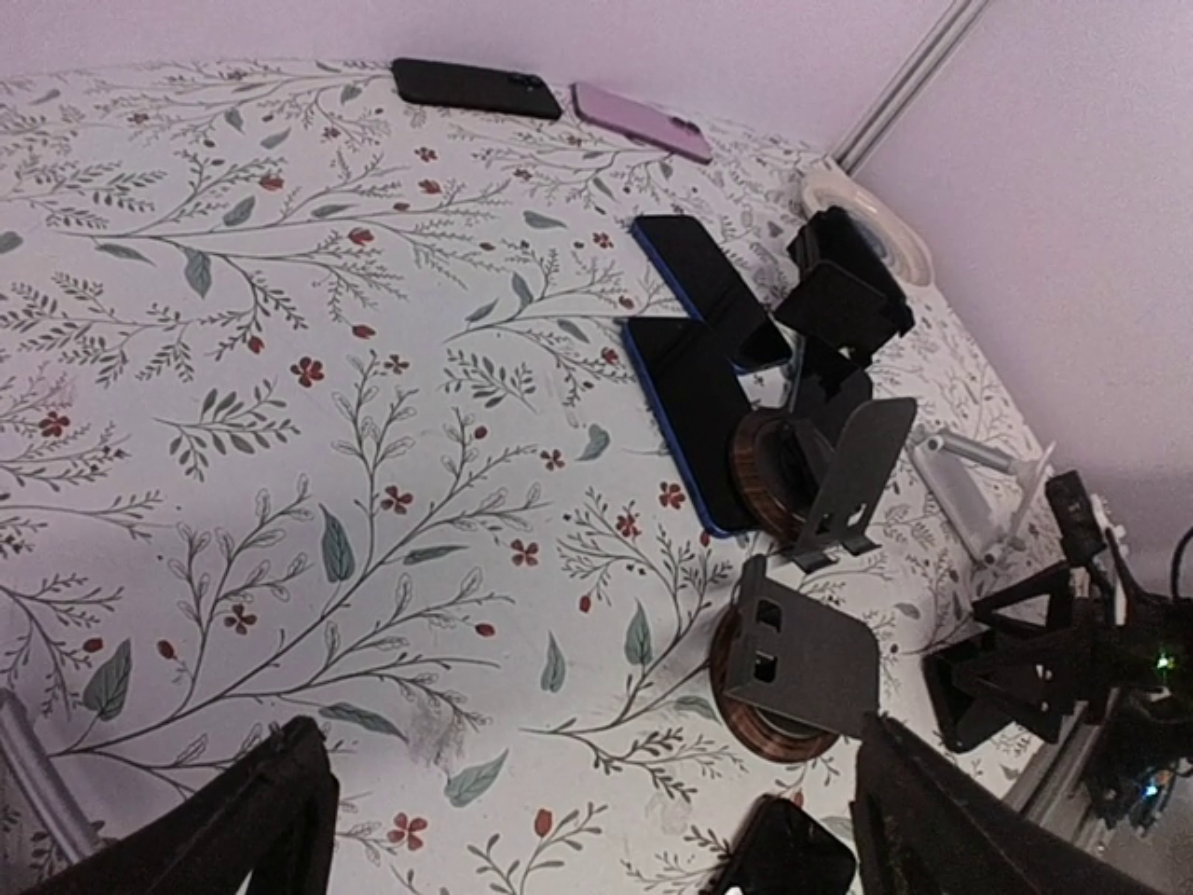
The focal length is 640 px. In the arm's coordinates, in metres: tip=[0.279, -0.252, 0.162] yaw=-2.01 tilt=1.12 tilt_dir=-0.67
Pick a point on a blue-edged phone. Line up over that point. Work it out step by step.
Blue-edged phone: pixel (698, 399)
Where the gripper would land: (419, 794)
Gap right in the picture: about 0.135 m
Gap up in the picture: about 0.224 m
Picture right, in the arm's axes = (cos(yaw), sin(yaw)) = (cos(-2.01), sin(-2.01)) = (-0.425, -0.905)
Picture up, in the arm's axes = (-sin(yaw), cos(yaw)) = (0.905, -0.425)
Move = gap right * picture right + gap up * picture up = 0.135 * (-0.425, -0.905) + 0.224 * (0.905, -0.425) = (0.145, -0.217) m
Goal = tip + move = (0.279, -0.252) + (0.145, -0.217) = (0.424, -0.469) m
Distance to move = sqrt(0.145^2 + (-0.217)^2) = 0.261 m
Lined up before moving (within 0.02 m)? 0.261 >= 0.02, so no
